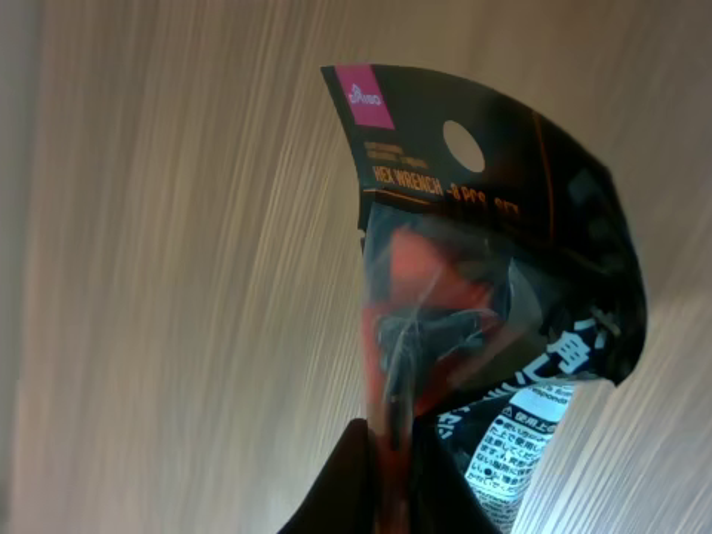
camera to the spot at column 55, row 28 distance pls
I'd say 0.344 m.

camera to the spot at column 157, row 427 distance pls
I'd say 0.305 m.

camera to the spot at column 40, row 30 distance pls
I'd say 0.356 m.

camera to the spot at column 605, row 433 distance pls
I'd say 0.157 m.

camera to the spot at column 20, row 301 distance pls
I'd say 0.402 m.

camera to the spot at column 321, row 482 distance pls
I'd say 0.068 m.

